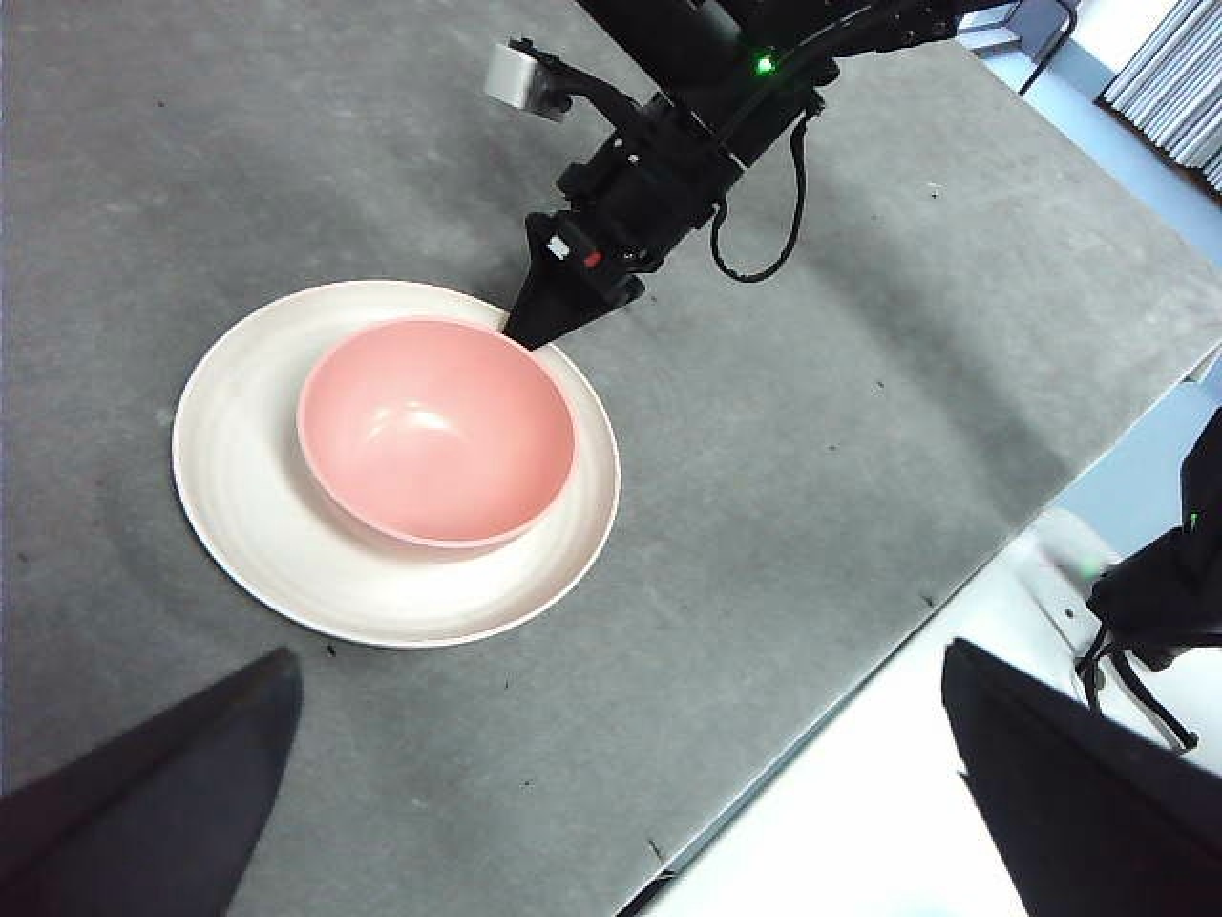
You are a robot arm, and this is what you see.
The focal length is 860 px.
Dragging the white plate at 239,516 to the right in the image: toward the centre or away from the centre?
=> toward the centre
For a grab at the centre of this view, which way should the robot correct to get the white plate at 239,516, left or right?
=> left
